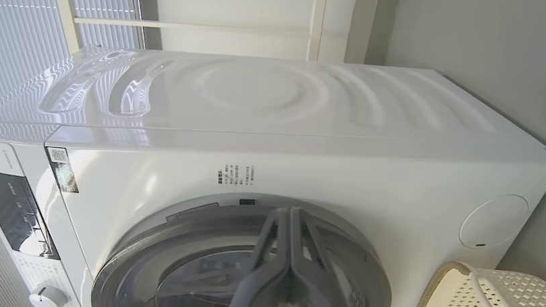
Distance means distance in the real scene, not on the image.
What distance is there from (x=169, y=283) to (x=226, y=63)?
0.417 meters

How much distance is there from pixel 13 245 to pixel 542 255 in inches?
30.88

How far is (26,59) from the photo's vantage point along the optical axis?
3.470ft

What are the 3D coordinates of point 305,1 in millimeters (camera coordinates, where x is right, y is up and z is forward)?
(110, 511, 1114)

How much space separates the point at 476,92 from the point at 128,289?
718 millimetres

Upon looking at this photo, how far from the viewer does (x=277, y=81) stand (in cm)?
59.9

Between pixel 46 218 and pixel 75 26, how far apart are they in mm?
728

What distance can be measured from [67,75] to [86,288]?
1.126ft

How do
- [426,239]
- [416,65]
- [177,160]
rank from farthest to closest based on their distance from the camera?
[416,65] → [426,239] → [177,160]

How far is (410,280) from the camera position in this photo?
53.3 cm

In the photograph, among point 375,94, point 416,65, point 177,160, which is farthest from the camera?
point 416,65

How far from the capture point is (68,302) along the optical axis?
20.85 inches

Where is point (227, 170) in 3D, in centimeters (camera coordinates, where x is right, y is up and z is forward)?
(-5.6, -2.1, 40.7)

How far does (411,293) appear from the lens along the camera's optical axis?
0.553 meters

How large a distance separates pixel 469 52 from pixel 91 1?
1076 mm

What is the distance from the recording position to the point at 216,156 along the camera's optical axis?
0.398 metres

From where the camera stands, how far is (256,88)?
0.565m

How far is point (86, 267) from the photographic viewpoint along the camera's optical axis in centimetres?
47.9

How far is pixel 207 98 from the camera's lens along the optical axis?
516mm

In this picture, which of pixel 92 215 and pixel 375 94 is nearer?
pixel 92 215

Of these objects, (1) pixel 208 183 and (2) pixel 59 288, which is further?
(2) pixel 59 288

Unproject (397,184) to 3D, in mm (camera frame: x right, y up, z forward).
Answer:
(165, -41, 428)
